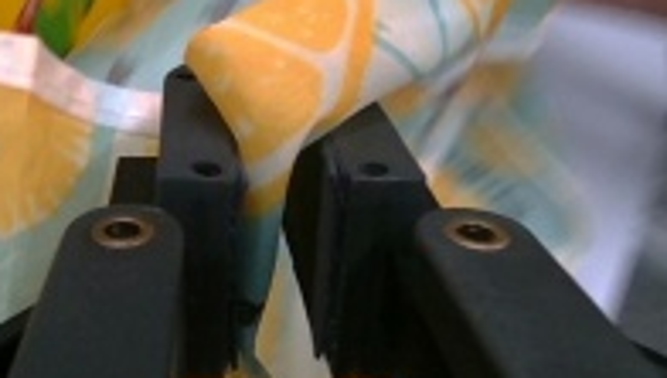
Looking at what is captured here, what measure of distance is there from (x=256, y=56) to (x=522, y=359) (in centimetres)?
5.1

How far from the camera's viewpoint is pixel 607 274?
0.838 ft

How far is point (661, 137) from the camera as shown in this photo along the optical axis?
314 millimetres

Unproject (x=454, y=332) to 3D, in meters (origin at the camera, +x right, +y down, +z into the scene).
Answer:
(0.010, 0.012, 0.065)

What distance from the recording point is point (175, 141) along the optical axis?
0.086 meters

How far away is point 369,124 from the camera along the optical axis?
96mm

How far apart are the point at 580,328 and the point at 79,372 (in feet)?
0.128

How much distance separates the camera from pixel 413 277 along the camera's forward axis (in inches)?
2.87

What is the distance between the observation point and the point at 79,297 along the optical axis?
0.059 metres

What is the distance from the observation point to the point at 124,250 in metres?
0.066

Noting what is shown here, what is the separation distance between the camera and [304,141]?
0.093 m

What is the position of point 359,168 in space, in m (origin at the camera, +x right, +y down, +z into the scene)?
(0.002, -0.002, 0.084)

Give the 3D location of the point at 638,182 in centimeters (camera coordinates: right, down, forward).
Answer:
(10.9, -0.4, 29.2)

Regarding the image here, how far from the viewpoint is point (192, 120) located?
0.298ft

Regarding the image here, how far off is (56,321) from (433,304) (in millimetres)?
33
